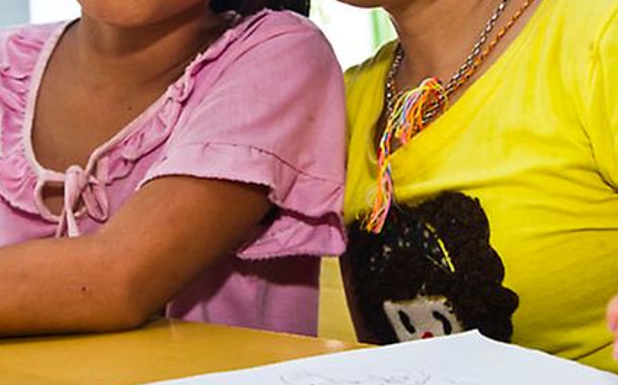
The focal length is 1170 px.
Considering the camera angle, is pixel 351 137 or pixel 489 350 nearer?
pixel 489 350

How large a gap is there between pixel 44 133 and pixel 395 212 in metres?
0.41

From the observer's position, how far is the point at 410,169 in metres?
1.06

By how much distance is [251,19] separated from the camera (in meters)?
1.18

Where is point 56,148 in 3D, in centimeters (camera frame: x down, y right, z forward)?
(-5, -27, 123)

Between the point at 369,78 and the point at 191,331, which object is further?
the point at 369,78

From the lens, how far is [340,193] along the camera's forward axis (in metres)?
1.07

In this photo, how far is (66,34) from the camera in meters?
1.34

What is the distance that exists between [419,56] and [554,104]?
0.75 feet

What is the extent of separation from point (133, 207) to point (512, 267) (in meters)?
0.32

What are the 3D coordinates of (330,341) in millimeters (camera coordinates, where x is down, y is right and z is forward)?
(99, 14, 784)

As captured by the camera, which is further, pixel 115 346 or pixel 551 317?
pixel 551 317

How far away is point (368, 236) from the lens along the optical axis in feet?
3.61

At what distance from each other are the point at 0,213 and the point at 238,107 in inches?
12.6

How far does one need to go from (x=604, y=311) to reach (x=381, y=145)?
26 cm

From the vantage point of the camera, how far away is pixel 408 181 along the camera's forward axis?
41.6 inches

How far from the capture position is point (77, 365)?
0.79m

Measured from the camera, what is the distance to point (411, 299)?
1.05m

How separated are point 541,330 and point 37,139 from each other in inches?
22.3

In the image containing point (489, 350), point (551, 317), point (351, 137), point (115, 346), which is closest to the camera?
point (489, 350)

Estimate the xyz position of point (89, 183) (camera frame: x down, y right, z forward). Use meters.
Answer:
(-0.01, -0.22, 1.15)

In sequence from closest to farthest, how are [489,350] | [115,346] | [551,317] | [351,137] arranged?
[489,350] < [115,346] < [551,317] < [351,137]

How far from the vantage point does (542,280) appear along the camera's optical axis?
3.22ft
